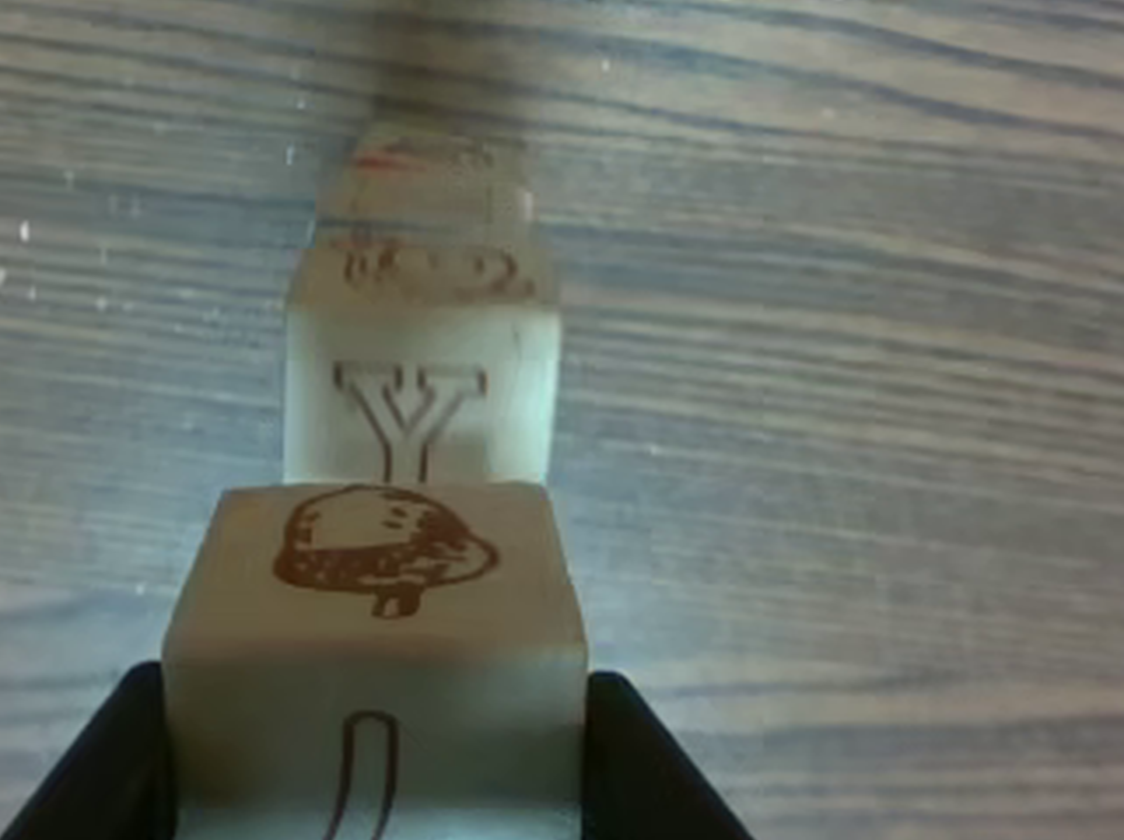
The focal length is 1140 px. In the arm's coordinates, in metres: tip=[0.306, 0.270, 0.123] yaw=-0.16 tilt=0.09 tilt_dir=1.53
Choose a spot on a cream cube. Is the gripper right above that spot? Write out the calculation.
Cream cube: at (369, 617)
Going straight down, the gripper lands at: (414, 730)
Gap right in the picture ≈ -0.003 m
Gap up in the picture ≈ 0.015 m
Picture right, in the arm's axes = (cos(yaw), sin(yaw)) = (cos(-0.16), sin(-0.16)) = (0.987, -0.159)
Picture up, in the arm's axes = (-sin(yaw), cos(yaw)) = (0.159, 0.987)
Move = gap right × picture right + gap up × picture up = -0.003 × (0.987, -0.159) + 0.015 × (0.159, 0.987) = (-0.001, 0.015) m
Goal = tip + move = (0.306, 0.270) + (-0.001, 0.015) = (0.305, 0.285) m
Length of the move = √((-0.001)² + 0.015²) = 0.015 m
Lined up (within 0.02 m)? 0.015 < 0.02, so yes
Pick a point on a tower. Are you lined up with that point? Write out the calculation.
Tower: at (425, 372)
Going straight down, the gripper lands at: (414, 730)
Gap right in the picture ≈ 0.000 m
Gap up in the picture ≈ 0.016 m
Picture right, in the arm's axes = (cos(yaw), sin(yaw)) = (cos(-0.16), sin(-0.16)) = (0.987, -0.159)
Picture up, in the arm's axes = (-sin(yaw), cos(yaw)) = (0.159, 0.987)
Move = gap right × picture right + gap up × picture up = 0.000 × (0.987, -0.159) + 0.016 × (0.159, 0.987) = (0.003, 0.016) m
Goal = tip + move = (0.306, 0.270) + (0.003, 0.016) = (0.309, 0.286) m
Length of the move = √(0.003² + 0.016²) = 0.016 m
Lined up (within 0.02 m)? 0.016 < 0.02, so yes
